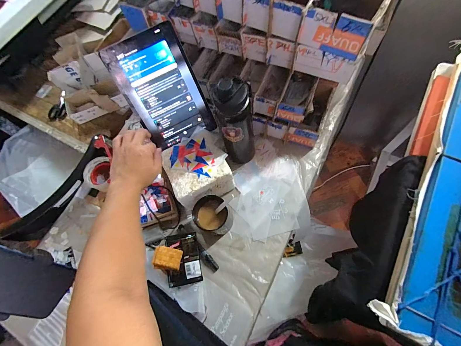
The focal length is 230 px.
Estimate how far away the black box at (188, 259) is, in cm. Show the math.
Edge pixels: (180, 233), (186, 285)
True span: about 12.4 cm
Apparent span = sqrt((186 - 180)^2 + (285 - 233)^2) = 52 px
Distance from the camera = focal length * true span / apparent span = 230 * 12.4 / 52 = 54.8 cm
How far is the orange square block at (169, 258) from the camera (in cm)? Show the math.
Edge pixels: (152, 258), (181, 258)
True span: about 6.7 cm
Apparent span = 181 - 152 = 29 px
Distance from the camera = focal length * true span / apparent span = 230 * 6.7 / 29 = 53.1 cm
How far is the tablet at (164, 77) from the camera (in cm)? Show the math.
Edge pixels: (130, 36), (178, 143)
True span: about 26.5 cm
Apparent span = sqrt((178 - 130)^2 + (143 - 36)^2) = 117 px
Distance from the camera = focal length * true span / apparent span = 230 * 26.5 / 117 = 52.1 cm
